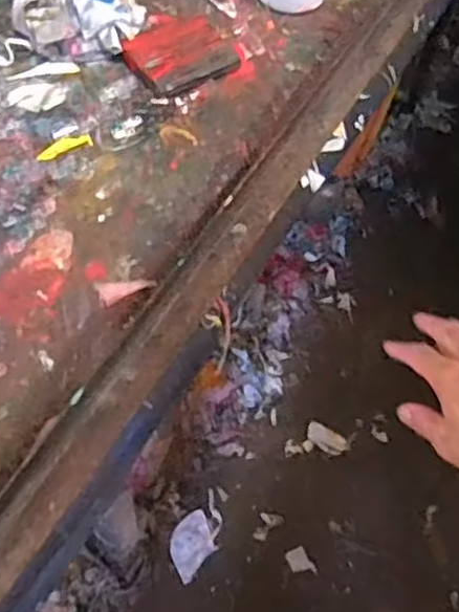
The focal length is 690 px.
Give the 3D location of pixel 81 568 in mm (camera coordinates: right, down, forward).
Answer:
(-275, 481, 1331)

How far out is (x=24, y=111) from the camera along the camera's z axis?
0.76 meters

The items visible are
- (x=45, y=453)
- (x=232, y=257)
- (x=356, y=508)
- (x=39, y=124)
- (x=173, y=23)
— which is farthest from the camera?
(x=356, y=508)

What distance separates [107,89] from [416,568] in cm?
120.2

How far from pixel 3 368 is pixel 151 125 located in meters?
0.32

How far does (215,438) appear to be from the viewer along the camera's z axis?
1575 millimetres

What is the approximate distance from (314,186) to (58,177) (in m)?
0.35

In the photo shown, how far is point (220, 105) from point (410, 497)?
3.648 ft

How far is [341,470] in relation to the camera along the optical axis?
1608 mm

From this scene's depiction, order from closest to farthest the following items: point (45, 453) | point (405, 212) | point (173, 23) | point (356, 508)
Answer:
point (45, 453) < point (173, 23) < point (356, 508) < point (405, 212)

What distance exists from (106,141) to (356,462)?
110.9cm

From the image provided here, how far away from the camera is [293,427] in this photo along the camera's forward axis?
164.3 cm

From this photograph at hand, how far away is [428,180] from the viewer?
215.5 centimetres

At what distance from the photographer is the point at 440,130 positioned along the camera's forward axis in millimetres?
2244

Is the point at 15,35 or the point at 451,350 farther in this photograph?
the point at 15,35

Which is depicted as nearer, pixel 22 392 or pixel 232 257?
pixel 22 392

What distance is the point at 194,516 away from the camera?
4.918ft

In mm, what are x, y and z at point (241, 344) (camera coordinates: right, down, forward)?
(29, 89, 1682)

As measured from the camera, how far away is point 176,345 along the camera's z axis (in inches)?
24.76

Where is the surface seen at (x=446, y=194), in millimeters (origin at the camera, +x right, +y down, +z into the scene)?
(709, -366, 2243)

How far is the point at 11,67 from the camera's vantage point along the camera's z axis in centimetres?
79.9

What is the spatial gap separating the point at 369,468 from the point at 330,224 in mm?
668

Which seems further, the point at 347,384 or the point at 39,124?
the point at 347,384
